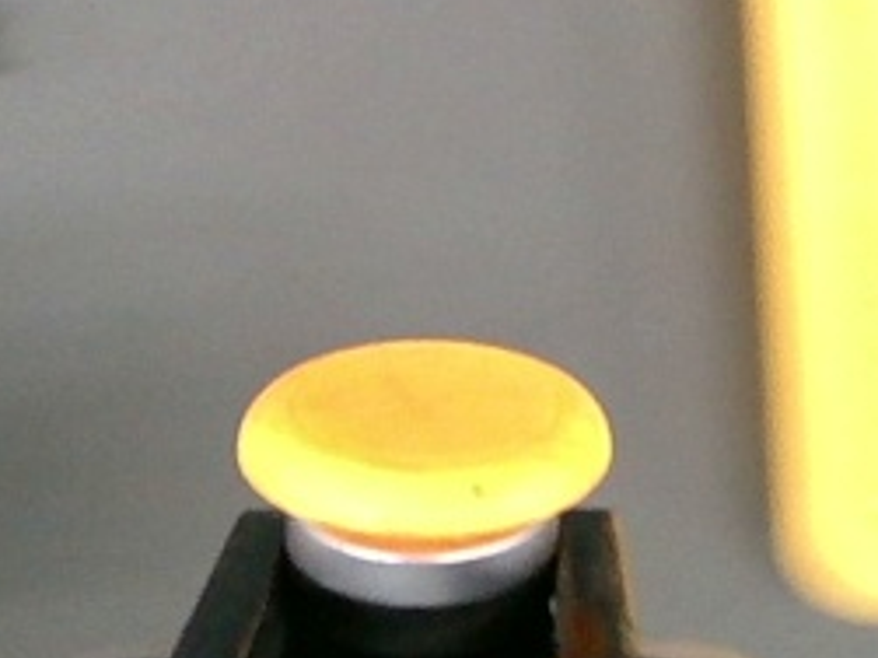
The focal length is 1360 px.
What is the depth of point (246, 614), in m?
0.14
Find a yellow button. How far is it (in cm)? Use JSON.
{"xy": [393, 442], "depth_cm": 13.6}
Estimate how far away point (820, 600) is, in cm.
44.8
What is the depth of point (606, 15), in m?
0.40
